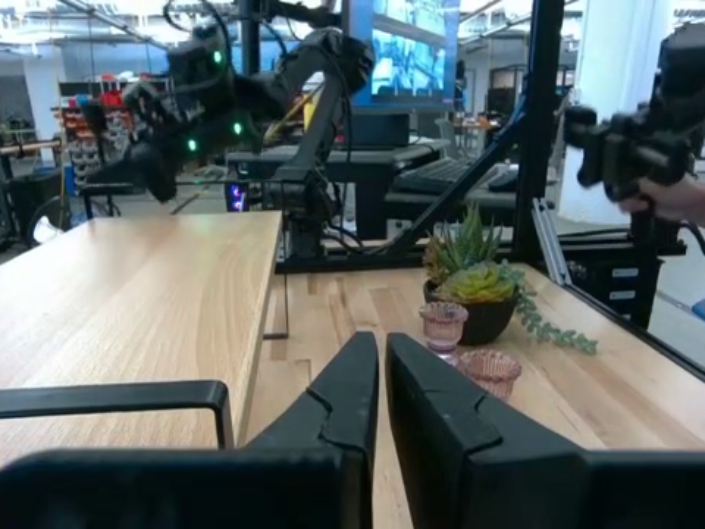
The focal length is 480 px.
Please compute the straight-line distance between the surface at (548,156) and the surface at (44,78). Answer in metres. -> 4.106 m
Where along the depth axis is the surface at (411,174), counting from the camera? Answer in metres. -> 1.013 m
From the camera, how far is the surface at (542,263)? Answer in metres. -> 0.838 m
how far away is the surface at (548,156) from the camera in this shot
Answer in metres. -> 0.788 m
